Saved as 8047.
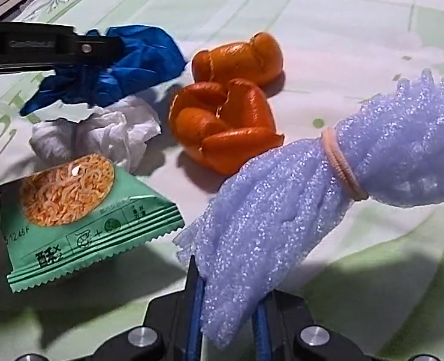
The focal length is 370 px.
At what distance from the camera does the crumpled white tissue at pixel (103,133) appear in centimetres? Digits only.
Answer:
21.1
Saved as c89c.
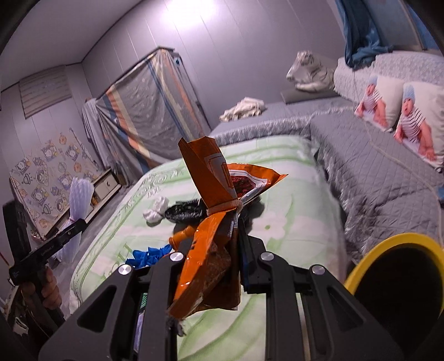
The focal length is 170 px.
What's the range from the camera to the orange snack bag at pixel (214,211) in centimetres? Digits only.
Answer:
10.9
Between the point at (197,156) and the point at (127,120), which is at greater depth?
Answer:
point at (127,120)
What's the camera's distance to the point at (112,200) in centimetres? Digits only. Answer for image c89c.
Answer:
255.7
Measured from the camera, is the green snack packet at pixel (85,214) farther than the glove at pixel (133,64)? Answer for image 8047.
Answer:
No
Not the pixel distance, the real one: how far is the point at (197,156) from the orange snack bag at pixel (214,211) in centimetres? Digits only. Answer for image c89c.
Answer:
3.7
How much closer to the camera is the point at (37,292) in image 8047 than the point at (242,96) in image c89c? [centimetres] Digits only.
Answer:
190.7
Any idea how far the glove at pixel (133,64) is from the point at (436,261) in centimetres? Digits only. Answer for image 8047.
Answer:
20.3
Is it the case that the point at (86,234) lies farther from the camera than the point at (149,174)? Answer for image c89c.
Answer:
Yes
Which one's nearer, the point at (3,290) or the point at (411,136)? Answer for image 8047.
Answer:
point at (411,136)
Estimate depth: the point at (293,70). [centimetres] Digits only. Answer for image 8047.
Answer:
27.1
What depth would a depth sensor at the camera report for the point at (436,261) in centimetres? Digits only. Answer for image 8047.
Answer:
14.9
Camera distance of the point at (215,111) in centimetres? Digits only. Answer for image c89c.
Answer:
227.7
